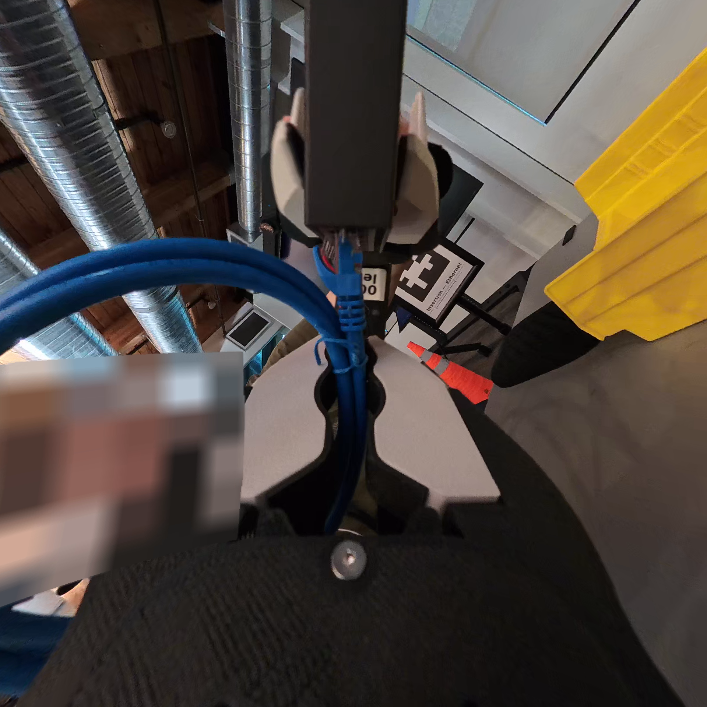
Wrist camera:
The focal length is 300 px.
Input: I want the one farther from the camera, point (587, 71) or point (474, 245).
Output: Point (474, 245)
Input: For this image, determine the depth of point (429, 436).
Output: 0.08 m
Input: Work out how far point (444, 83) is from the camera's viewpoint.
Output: 2.21 m
